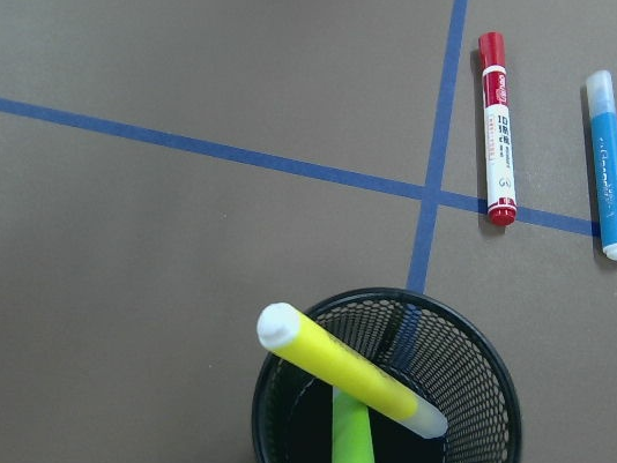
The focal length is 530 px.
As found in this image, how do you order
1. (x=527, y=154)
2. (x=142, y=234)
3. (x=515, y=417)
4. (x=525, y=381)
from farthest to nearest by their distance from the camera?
(x=527, y=154) → (x=142, y=234) → (x=525, y=381) → (x=515, y=417)

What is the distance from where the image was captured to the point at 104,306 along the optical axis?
0.296 metres

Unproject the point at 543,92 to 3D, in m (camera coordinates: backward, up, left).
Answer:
(-0.361, 0.094, -0.159)

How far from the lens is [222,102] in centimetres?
35.9

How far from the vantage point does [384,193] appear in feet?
1.073

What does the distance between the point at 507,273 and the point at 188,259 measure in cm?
18.3

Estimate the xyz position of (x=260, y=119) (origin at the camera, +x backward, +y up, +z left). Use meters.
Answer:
(-0.352, 0.074, 0.032)

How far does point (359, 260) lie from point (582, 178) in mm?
152

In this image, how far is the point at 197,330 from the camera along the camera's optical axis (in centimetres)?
29.0

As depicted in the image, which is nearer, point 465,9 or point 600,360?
point 600,360

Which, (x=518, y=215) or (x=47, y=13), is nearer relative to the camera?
(x=518, y=215)

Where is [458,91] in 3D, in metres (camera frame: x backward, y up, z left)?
(-0.362, 0.095, -0.101)

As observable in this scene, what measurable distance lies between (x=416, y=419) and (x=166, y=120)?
0.795ft

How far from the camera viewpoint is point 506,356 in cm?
28.2

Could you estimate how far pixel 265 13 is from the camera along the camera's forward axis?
1.297 ft

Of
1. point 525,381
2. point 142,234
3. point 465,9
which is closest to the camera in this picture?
point 525,381

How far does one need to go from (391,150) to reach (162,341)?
180 millimetres

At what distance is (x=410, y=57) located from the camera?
375mm

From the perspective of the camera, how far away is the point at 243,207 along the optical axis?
32.3cm

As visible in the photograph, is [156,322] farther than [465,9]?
No

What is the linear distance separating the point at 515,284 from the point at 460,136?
0.104m

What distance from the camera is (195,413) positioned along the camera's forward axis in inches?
10.67

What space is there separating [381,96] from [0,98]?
257 millimetres
